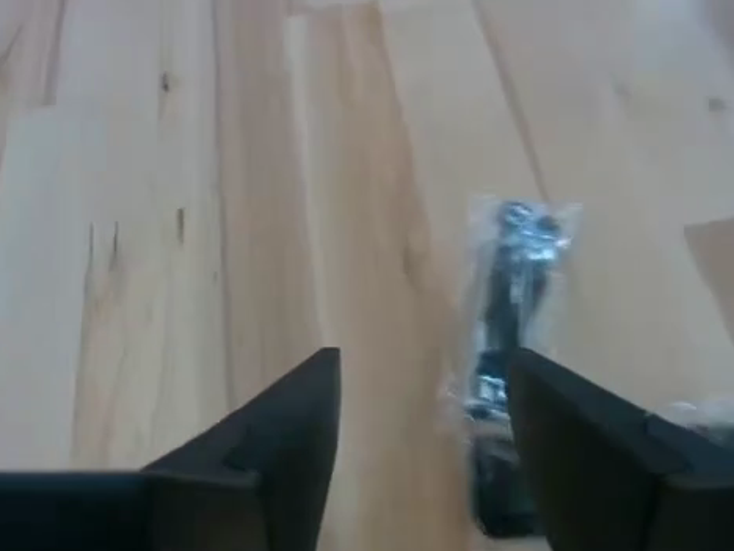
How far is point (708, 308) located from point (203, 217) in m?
0.19

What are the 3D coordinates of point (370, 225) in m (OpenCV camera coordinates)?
(0.002, -0.019, 0.192)

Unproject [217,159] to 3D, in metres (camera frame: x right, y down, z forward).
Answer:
(-0.062, -0.048, 0.214)

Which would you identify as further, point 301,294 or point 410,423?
point 301,294

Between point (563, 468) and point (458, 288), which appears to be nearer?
point (563, 468)

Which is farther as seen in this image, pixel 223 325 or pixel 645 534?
pixel 223 325

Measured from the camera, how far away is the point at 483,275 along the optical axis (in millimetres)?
179

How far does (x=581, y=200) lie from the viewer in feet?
0.61

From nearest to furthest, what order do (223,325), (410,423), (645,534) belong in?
(645,534), (410,423), (223,325)

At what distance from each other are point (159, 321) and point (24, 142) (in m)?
0.12

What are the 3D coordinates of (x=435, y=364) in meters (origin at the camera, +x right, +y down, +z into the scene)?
(0.023, 0.030, 0.168)

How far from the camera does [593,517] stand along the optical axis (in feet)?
0.23

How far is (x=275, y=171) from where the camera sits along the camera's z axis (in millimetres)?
208

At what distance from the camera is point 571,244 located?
0.18m

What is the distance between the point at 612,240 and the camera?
17.9 cm

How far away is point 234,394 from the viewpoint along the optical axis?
172 millimetres

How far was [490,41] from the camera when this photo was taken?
22.4 cm

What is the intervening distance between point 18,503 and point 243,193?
0.589 feet

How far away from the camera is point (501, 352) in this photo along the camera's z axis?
0.17m

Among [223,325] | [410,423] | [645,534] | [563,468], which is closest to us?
[645,534]

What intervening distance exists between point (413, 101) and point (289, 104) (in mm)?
54

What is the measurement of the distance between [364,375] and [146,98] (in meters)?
0.16

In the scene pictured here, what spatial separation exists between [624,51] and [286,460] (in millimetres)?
226
